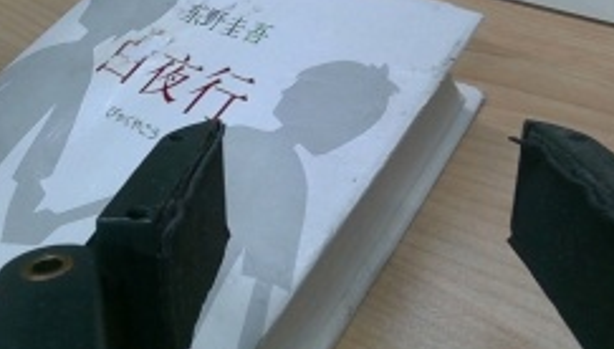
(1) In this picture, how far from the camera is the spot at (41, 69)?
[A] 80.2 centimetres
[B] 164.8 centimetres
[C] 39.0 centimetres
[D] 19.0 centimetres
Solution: D
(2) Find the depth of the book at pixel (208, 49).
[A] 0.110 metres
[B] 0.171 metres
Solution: B
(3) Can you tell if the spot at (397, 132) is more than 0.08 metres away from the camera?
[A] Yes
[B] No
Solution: A
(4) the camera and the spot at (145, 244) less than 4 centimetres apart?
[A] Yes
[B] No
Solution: B
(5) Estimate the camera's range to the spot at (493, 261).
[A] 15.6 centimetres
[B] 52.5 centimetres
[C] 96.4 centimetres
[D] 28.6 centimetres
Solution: A
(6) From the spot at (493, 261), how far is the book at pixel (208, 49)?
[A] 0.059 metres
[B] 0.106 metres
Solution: B
